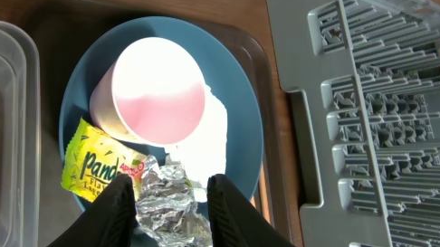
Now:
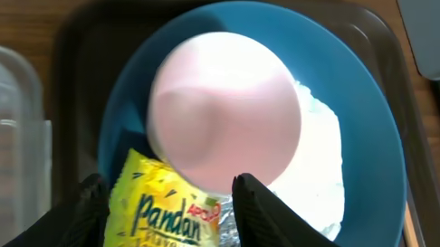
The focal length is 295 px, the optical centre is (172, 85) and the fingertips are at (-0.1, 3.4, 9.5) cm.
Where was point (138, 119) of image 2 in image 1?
[85, 97]
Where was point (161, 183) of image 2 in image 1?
[102, 145]
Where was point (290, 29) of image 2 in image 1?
[202, 44]
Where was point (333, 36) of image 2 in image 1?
[229, 53]
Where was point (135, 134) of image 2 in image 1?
[80, 107]
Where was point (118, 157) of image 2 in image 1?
[69, 123]
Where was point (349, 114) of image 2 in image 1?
[234, 108]
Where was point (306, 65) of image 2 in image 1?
[209, 71]
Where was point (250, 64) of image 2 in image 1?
[177, 64]
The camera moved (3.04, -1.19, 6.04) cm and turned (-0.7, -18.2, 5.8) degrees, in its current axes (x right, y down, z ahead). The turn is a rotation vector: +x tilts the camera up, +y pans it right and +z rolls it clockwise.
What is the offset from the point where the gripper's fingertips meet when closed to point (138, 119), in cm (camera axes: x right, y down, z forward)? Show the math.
Same point in image 1: (85, 97)
Lens distortion: small
With the camera's turn undone = (85, 97) rotated by (0.7, 18.2, -5.8) degrees = (182, 97)
Shift in x = 182 − 138 = 44 px
Pixels from centre = 182 − 172 = 10 px
Depth = (focal length × move right − pixels from centre × move ahead) ÷ shift = (295 × 3.04 − 10 × 6.04) ÷ 44 = (896.8 − 60.4) ÷ 44 = 836.4 ÷ 44 = 19.0 cm
Right of the camera = (x − centre x) × depth ÷ focal length = (138 − 172) × 19.0 ÷ 295 = -2.2 cm
Down from the camera = (y − centre y) × depth ÷ focal length = (119 − 85) × 19.0 ÷ 295 = 2.2 cm
From the fingertips = (right, down, depth) − fingertips = (-2.2, 2.2, 19.0) − (-0.1, 3.4, 9.5) = (-2.1, -1.2, 9.5) cm
Would closing now pinch that exact spot? no
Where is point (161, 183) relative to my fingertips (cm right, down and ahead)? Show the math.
Same point in image 1: (102, 145)
Lens distortion: small
With the camera's turn undone = (102, 145) rotated by (0.7, 18.2, -5.8) degrees = (203, 142)
Shift in x = 203 − 161 = 42 px
Pixels from centre = 203 − 172 = 31 px
Depth = (focal length × move right − pixels from centre × move ahead) ÷ shift = (295 × 3.04 − 31 × 6.04) ÷ 42 = (896.8 − 187.24) ÷ 42 = 709.56 ÷ 42 = 16.9 cm
Right of the camera = (x − centre x) × depth ÷ focal length = (161 − 172) × 16.9 ÷ 295 = -0.6 cm
Down from the camera = (y − centre y) × depth ÷ focal length = (183 − 85) × 16.9 ÷ 295 = 5.6 cm
From the fingertips = (right, down, depth) − fingertips = (-0.6, 5.6, 16.9) − (-0.1, 3.4, 9.5) = (-0.5, 2.2, 7.4) cm
Would closing now pinch that exact spot? no
